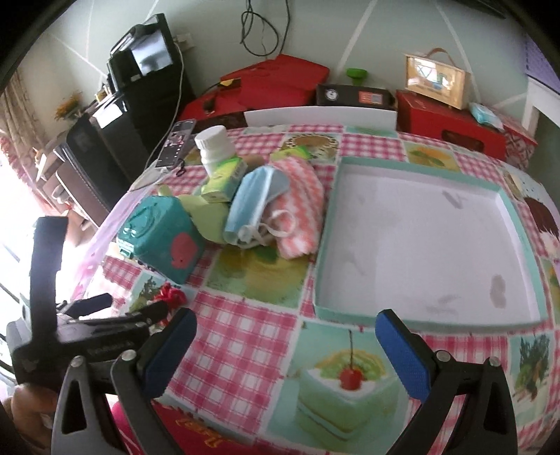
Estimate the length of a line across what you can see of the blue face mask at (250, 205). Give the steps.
Real size ≈ 9.7 cm
Edge pixels: (226, 241), (276, 168)
Size in the image = √((276 - 226)² + (241 - 168)²) = 88 px
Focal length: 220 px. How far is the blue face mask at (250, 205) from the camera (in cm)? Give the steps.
Depth = focal length · real size / size in the image = 220 · 9.7 / 88 = 24.2 cm
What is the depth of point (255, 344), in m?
0.189
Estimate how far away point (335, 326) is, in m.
0.186
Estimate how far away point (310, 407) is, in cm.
14.2
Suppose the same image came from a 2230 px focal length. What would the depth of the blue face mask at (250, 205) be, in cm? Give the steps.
Depth = focal length · real size / size in the image = 2230 · 9.7 / 88 = 245.8 cm
